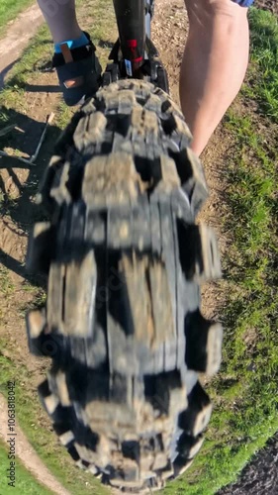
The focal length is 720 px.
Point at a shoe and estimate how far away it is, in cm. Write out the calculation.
Location: (77, 72)
Edges: (76, 104), (84, 32)
Span in pixels = √((84 − 76)² + (104 − 32)²) = 72 px
Real span ≈ 18.0 cm
Depth = focal length × real span ÷ span in pixels = 720 × 18.0 ÷ 72 = 180.0 cm
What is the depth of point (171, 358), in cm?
117.0
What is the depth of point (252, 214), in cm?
206.5
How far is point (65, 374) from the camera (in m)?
1.18
